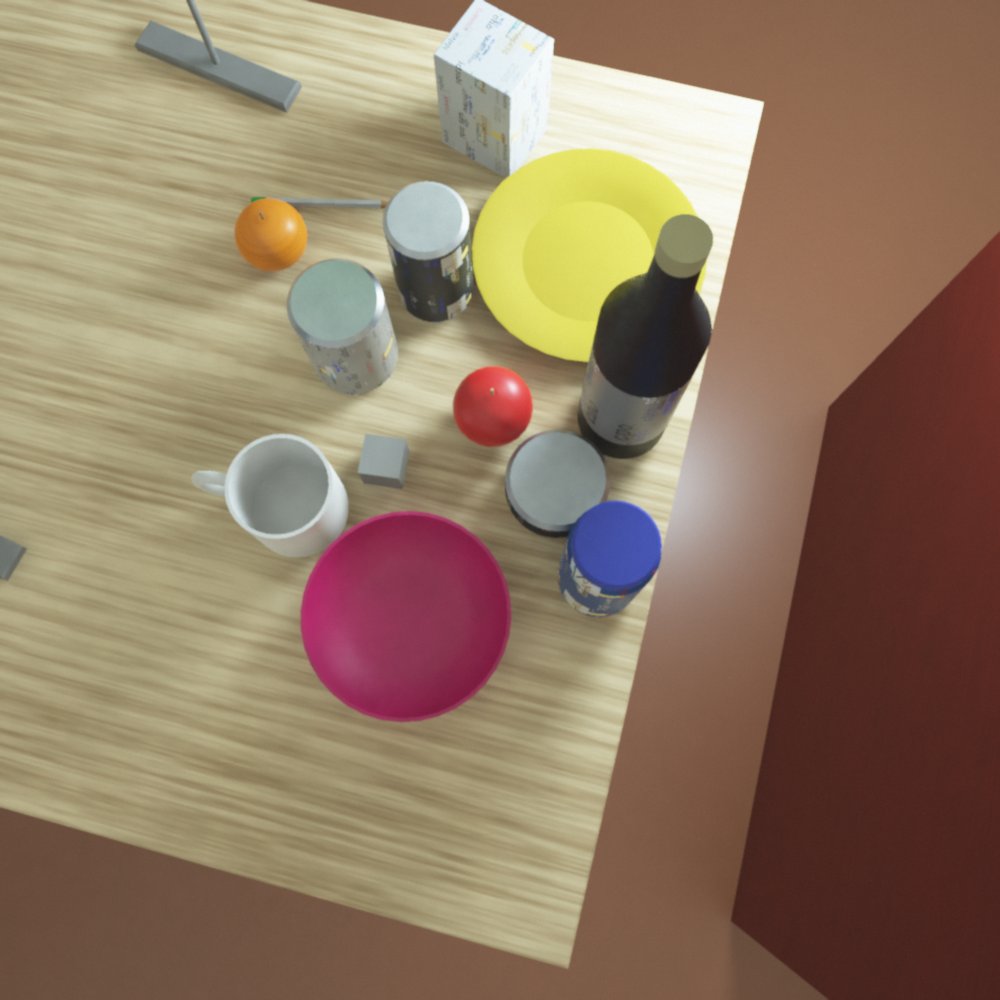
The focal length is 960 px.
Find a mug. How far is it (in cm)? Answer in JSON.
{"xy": [282, 494], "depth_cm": 80.2}
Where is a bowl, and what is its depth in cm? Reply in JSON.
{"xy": [405, 616], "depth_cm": 77.7}
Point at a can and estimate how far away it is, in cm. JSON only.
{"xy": [343, 325], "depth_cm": 72.4}
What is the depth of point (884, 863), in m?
0.894
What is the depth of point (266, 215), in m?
0.807
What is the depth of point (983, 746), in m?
0.765
